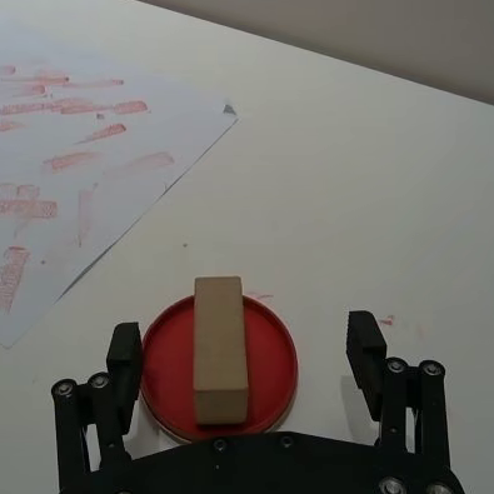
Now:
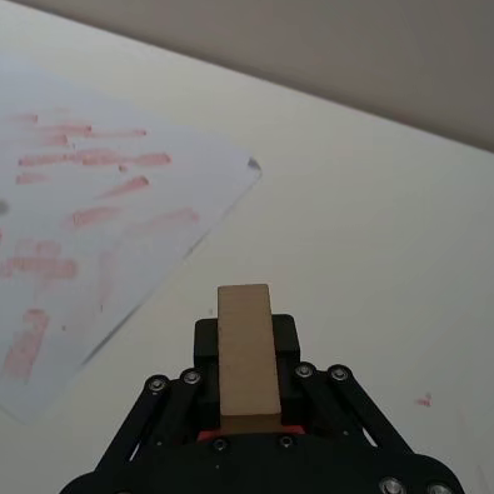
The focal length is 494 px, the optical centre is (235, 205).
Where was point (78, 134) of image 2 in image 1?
[55, 84]
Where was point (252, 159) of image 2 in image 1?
[228, 105]
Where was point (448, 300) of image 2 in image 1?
[416, 231]
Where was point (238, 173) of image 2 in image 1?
[214, 118]
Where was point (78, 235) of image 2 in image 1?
[56, 178]
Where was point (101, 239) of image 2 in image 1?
[80, 181]
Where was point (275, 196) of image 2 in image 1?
[251, 139]
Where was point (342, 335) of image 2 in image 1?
[313, 264]
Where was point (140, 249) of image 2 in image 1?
[118, 190]
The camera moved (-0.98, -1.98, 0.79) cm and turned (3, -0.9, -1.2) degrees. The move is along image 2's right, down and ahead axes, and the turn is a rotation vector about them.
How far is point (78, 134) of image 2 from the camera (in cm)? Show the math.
Same point in image 1: (55, 84)
Lens distortion: small
Corrected for the turn = (55, 84) rotated by (-3, 0.9, 1.2) degrees = (68, 108)
Shift in y = 108 - 134 = -26 px
Pixels from centre = 108 - 205 = -97 px
Depth = (focal length * move down - pixels from centre * move ahead) / shift = (494 * (-1.98) - (-97) * 0.79) / (-26) = (-978.12 - (-76.63)) / (-26) = -901.49 / (-26) = 34.7 cm
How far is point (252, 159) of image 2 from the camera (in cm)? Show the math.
Same point in image 1: (228, 105)
Lens distortion: small
Corrected for the turn = (228, 105) rotated by (-3, 0.9, 1.2) degrees = (238, 132)
Shift in y = 132 - 159 = -27 px
Pixels from centre = 132 - 205 = -73 px
Depth = (focal length * move down - pixels from centre * move ahead) / shift = (494 * (-1.98) - (-73) * 0.79) / (-27) = (-978.12 - (-57.67)) / (-27) = -920.45 / (-27) = 34.1 cm
